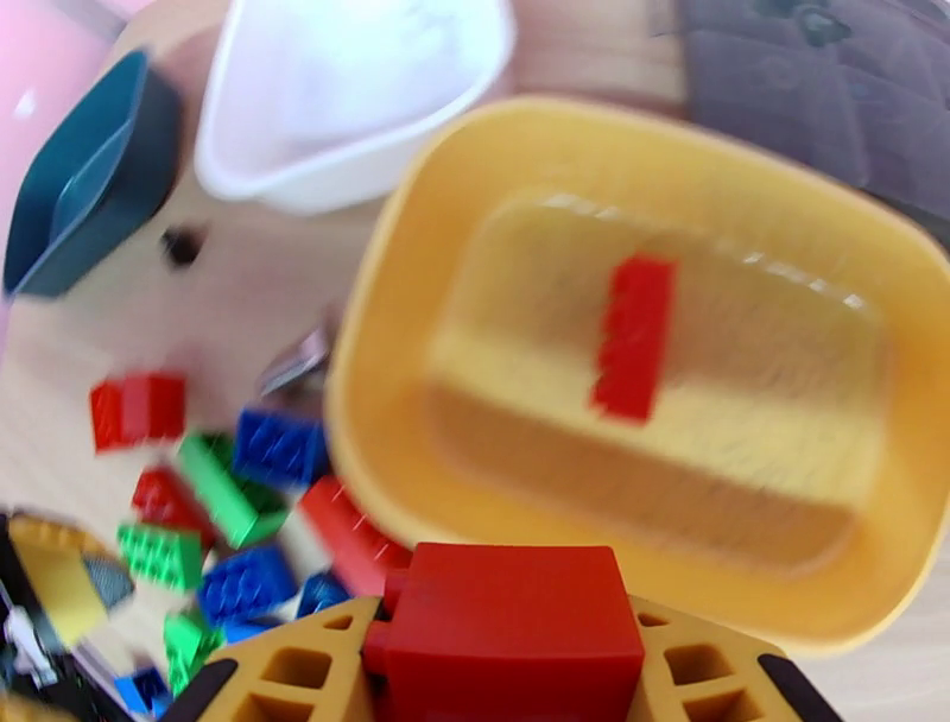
To put the red lego at (x=641, y=291) at the image centre by sliding the object itself, should it move left or right? Answer: left
If the robot collected items in top-down order as shown in the photo, which of the red block at (x=499, y=633) or the red lego at (x=641, y=291) would be collected earlier? Answer: the red lego
